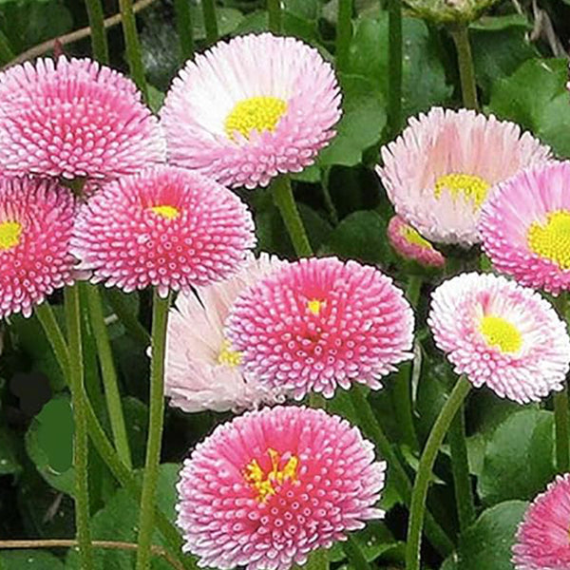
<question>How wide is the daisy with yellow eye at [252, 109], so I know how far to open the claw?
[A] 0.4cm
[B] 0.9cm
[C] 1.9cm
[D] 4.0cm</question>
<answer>[D]</answer>
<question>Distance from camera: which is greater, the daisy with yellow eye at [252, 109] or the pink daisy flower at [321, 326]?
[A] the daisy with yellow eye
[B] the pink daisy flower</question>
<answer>[A]</answer>
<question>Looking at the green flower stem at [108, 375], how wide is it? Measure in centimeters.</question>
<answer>0.3cm</answer>
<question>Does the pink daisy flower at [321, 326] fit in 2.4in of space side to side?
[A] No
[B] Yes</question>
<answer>[B]</answer>
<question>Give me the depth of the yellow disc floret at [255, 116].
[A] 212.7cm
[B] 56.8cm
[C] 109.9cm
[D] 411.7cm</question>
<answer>[B]</answer>
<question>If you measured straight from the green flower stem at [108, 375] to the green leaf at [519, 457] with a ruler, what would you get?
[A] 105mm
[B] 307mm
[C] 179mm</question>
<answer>[A]</answer>
